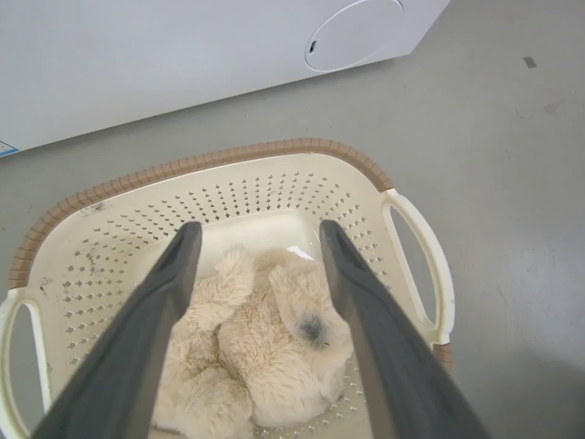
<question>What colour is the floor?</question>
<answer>Grey</answer>
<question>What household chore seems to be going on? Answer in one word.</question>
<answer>Laundry</answer>
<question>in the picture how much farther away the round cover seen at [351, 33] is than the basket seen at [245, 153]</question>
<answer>0.096m</answer>
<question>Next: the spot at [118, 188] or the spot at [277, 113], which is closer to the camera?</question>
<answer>the spot at [118, 188]</answer>
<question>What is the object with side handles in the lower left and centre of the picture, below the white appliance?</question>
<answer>A basket</answer>
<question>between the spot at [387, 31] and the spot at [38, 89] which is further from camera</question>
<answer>the spot at [387, 31]</answer>
